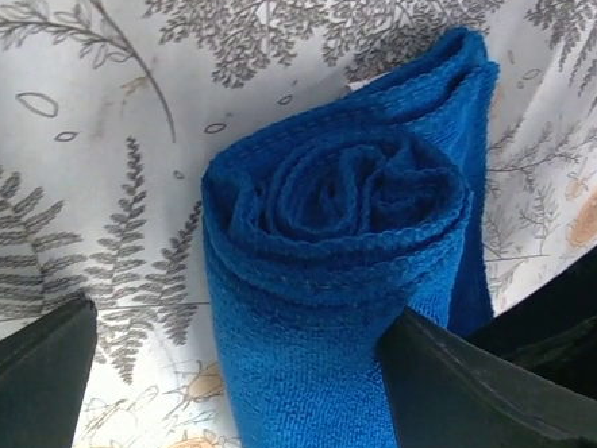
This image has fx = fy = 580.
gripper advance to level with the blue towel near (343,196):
1.8 centimeters
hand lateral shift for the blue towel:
2.7 centimeters right
